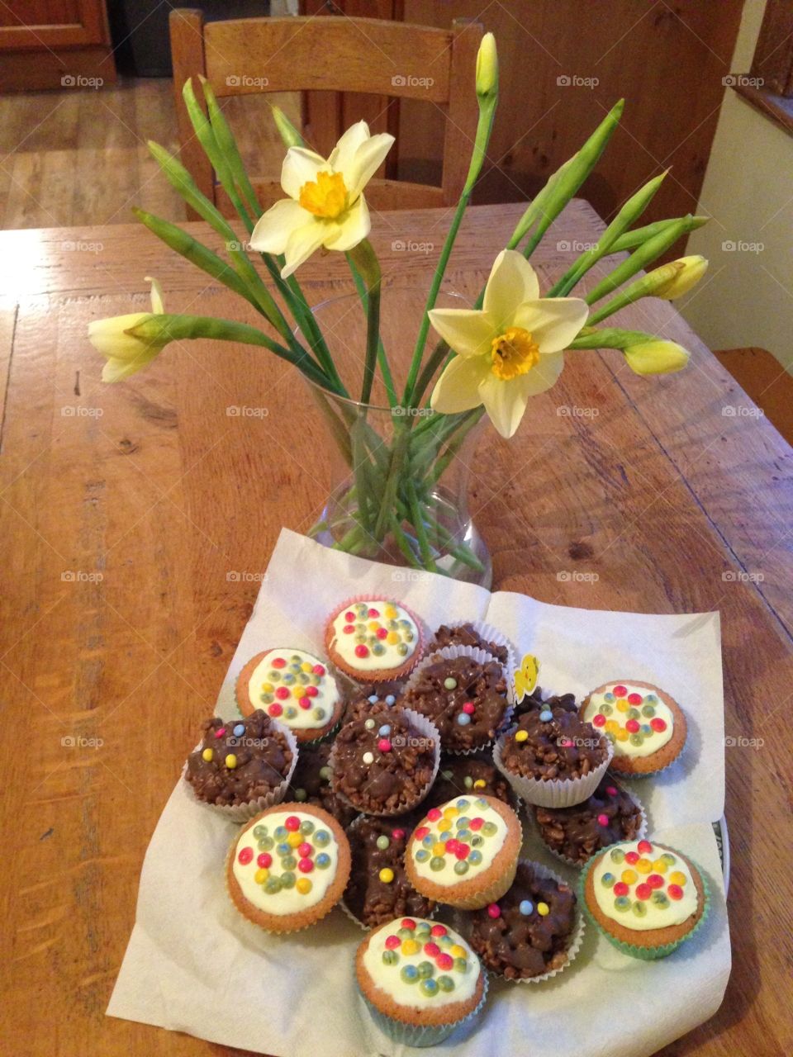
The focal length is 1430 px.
### Range to the chocolate cornflake cake at (525, 926), in metres? Tell me briefly.
Around 0.711 m.

### I need the actual distance from the white paper cupcake case at (573, 935) to the cupcake at (287, 867), not the on-screen one. [metres] Tell me briefly.
Looks like 0.147 m.

### Please estimate how far the bouquet of daffodils at (461, 347) lies from the clear glass vase at (395, 452). [metres] Tell me briefly.
roughly 0.128 m

### What's the camera depth reading for the white paper cupcake case at (573, 935), in metres? Tell me briefly.
0.717 m or so.

### how far away is the chocolate cornflake cake at (525, 926) from the paper cupcake liner at (634, 947)
[metres] Tell me briefly.
Just about 0.054 m.

### how far apart the point at (155, 841) and the point at (220, 473)
[metres] Tell me briefly.
0.289 m

### Which is further into the scene, the clear glass vase at (395, 452) or the point at (220, 473)? Tell me briefly.
The point at (220, 473), I'd say.

